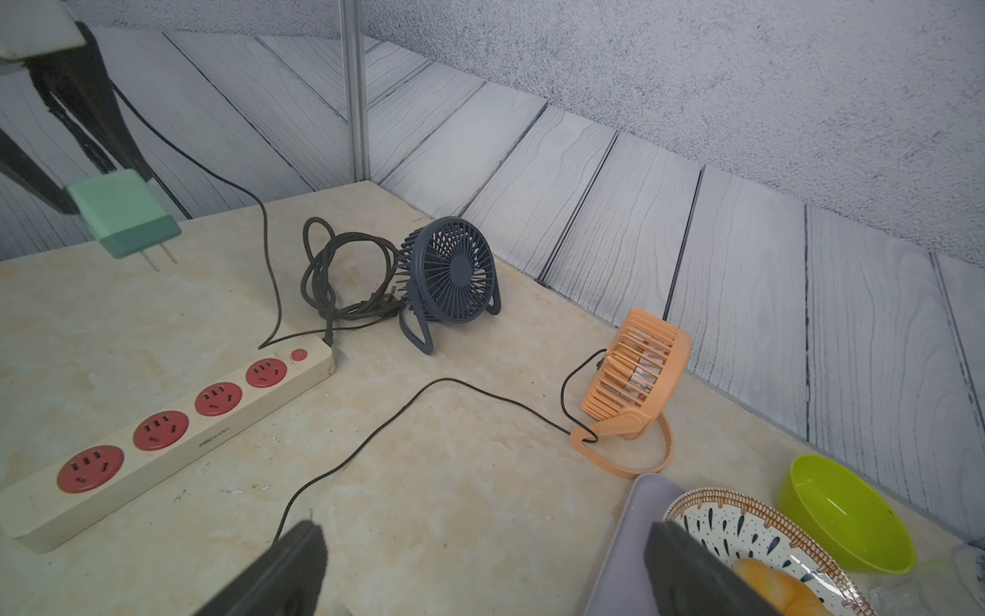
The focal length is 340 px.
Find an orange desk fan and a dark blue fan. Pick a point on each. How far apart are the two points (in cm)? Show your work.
Orange desk fan: at (634, 383), depth ≈ 33.4 cm
Dark blue fan: at (446, 255), depth ≈ 42.2 cm
Difference across the image ≈ 23.4 cm
Depth difference = 42.2 - 33.4 = 8.8 cm
Distance = √(difference across the image² + depth difference²) = √(23.4² + 8.8²) = 25.0 cm
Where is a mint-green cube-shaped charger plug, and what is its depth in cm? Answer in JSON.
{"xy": [128, 221], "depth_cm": 23.1}
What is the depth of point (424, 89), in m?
0.61
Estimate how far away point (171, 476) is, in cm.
30.0
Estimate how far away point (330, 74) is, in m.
0.64
